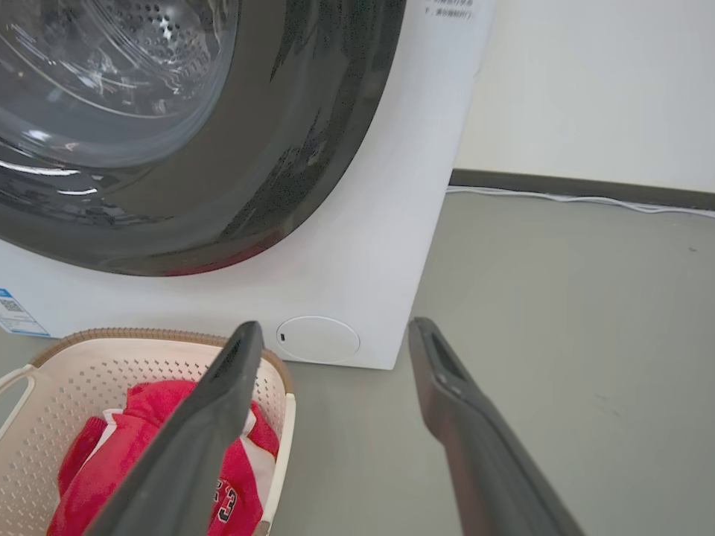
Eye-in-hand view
Input: How far away from the viewer does pixel 442,27 sit?
(1) 17 inches
(2) 10 inches
Output: (2) 10 inches
Input: I'm checking: pixel 421,142 further than 17 inches from the camera?
(1) Yes
(2) No
Output: (2) No
Input: How far away from the viewer does pixel 265,263 sit?
(1) 17 inches
(2) 75 inches
(3) 35 inches
Output: (1) 17 inches
Input: Figure out whether pixel 435,79 or pixel 529,381 is nearer the camera.
(1) pixel 435,79
(2) pixel 529,381
Output: (1) pixel 435,79
Input: Does pixel 11,111 sit beyond the 6 inches mark from the camera?
(1) Yes
(2) No
Output: (1) Yes
Input: How far into the scene is pixel 565,398, counting from the camera?
(1) 45 inches
(2) 22 inches
Output: (2) 22 inches
